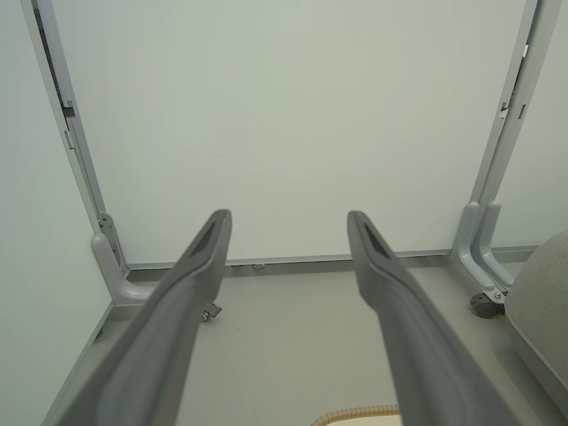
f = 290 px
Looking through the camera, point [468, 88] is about 64.4 cm away.
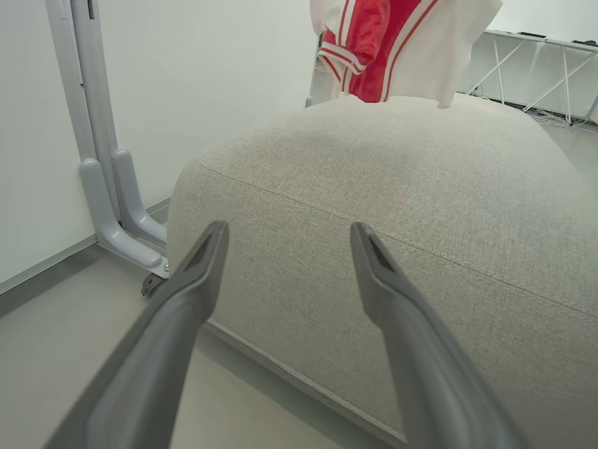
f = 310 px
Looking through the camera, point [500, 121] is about 60.0 cm away.
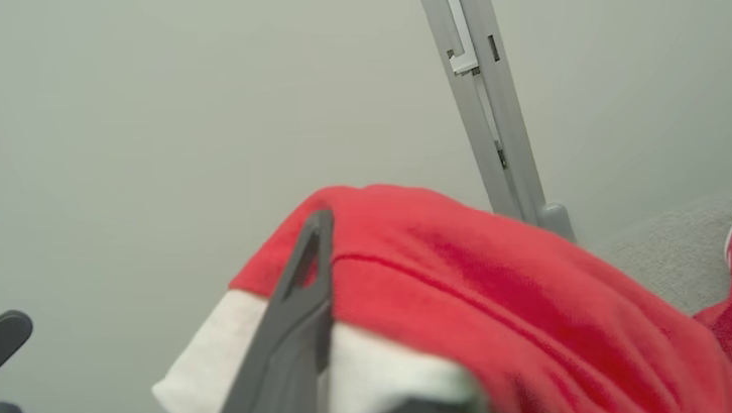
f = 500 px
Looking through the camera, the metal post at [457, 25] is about 65.3 cm away.
